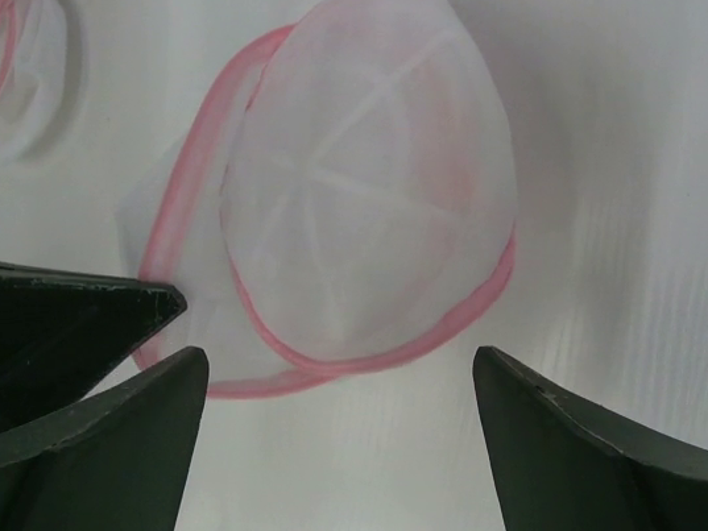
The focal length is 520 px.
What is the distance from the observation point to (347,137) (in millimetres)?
196

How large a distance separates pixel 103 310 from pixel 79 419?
128 mm

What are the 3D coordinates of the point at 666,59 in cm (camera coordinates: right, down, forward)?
(11.3, -7.4, 18.9)

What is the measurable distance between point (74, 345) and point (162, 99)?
0.672 feet

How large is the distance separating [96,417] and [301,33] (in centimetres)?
18.3

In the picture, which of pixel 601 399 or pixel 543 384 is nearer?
pixel 543 384

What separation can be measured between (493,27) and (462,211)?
9.9 cm

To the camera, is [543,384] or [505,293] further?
[505,293]

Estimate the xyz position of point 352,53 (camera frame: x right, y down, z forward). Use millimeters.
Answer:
(-1, -82, 202)

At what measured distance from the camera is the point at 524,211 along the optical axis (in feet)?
0.714

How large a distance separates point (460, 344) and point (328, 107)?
0.118m

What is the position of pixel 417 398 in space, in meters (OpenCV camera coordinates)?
(0.031, 0.064, 0.247)

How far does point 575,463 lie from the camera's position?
0.283 feet

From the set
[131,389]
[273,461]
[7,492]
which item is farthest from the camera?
[273,461]

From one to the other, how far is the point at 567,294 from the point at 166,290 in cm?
16.7

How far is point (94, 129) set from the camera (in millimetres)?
392

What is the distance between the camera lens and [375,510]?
262mm

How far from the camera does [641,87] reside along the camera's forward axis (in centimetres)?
19.3

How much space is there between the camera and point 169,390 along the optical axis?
118mm

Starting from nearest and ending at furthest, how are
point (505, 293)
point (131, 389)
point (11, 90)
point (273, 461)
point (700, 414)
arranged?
point (131, 389) < point (700, 414) < point (505, 293) < point (273, 461) < point (11, 90)

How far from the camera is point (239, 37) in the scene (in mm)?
306

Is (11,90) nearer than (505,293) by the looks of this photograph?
No

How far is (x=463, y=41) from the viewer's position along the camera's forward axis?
0.593 ft
